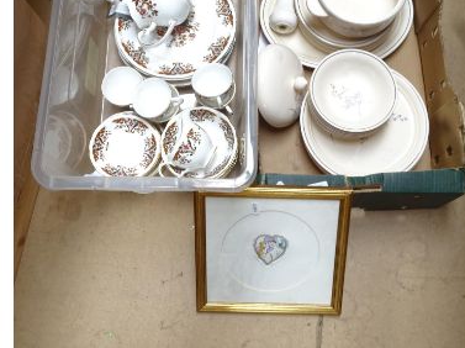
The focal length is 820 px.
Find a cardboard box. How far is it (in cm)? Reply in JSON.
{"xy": [405, 61], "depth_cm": 172.6}
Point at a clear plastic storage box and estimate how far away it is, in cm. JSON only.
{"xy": [91, 26], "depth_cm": 170.8}
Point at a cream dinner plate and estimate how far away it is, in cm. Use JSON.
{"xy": [376, 145], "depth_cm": 163.3}
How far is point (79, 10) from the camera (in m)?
1.669
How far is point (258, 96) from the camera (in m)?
1.540
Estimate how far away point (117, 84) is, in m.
1.641
